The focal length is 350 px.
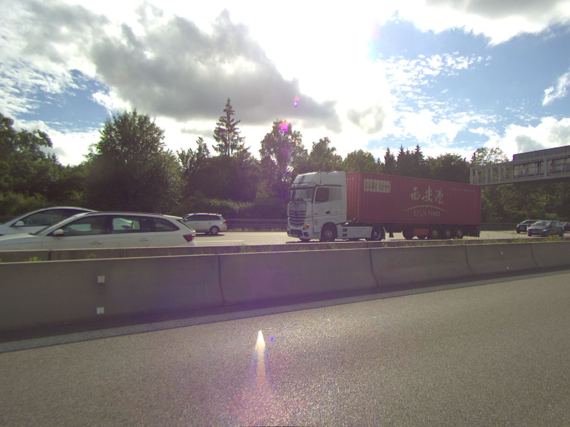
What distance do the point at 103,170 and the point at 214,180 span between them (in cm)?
1880

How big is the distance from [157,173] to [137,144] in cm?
388

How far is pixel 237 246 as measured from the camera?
289 inches

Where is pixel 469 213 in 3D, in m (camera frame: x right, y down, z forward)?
(13.66, 0.01, 26.27)

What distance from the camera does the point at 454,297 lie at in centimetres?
657

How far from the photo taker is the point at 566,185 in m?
71.6

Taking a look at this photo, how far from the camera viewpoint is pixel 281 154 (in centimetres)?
5421

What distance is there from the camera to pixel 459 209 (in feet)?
84.3

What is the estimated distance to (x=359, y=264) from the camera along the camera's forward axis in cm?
757

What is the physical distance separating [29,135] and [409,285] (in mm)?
46695

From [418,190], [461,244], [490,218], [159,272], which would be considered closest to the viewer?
[159,272]

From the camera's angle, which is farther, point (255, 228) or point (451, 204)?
point (255, 228)

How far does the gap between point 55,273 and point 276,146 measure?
51.5m

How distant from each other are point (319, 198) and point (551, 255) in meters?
10.3

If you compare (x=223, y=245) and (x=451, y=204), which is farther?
(x=451, y=204)

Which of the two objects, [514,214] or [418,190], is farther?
[514,214]

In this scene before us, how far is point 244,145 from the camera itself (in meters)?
49.6

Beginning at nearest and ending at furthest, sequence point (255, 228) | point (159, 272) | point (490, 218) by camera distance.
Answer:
point (159, 272) → point (255, 228) → point (490, 218)

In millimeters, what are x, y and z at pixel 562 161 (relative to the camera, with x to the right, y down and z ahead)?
(32684, -5958, 41801)

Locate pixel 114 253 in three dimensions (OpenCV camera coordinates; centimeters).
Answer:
(-302, 68, 615)

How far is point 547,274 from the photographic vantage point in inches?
377

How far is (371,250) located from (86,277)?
554 cm

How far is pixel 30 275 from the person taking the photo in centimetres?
456
